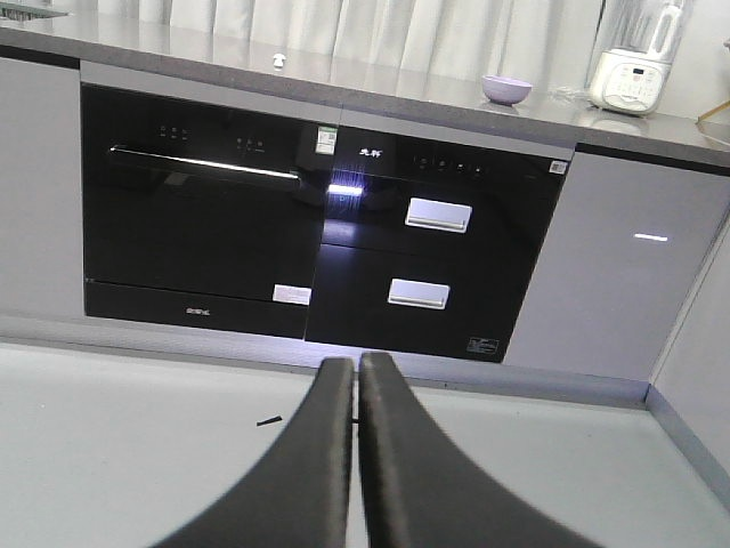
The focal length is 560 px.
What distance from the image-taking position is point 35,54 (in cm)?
123.3

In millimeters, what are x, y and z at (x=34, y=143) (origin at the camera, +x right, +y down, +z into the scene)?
(-721, -246, 1310)

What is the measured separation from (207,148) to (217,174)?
63mm

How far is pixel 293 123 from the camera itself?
4.371ft

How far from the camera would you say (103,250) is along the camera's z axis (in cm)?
143.6

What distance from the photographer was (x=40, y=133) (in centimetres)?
130.2

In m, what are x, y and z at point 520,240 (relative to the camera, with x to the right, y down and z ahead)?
(0.447, -0.028, 1.496)

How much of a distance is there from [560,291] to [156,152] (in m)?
1.111

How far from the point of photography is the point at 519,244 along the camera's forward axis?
1501 mm

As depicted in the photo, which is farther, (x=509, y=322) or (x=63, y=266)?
(x=509, y=322)

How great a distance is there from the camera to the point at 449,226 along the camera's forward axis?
1.469 m

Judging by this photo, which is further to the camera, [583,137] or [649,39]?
[649,39]

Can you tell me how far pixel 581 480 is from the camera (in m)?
1.437

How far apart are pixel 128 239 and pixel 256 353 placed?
0.468 metres

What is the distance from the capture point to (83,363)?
1.512 metres

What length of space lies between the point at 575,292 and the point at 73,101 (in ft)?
4.419

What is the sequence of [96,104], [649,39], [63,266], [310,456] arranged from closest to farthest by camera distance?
[310,456]
[96,104]
[63,266]
[649,39]

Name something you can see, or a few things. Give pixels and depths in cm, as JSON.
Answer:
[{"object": "lavender bowl", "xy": [508, 87], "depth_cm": 142.2}]
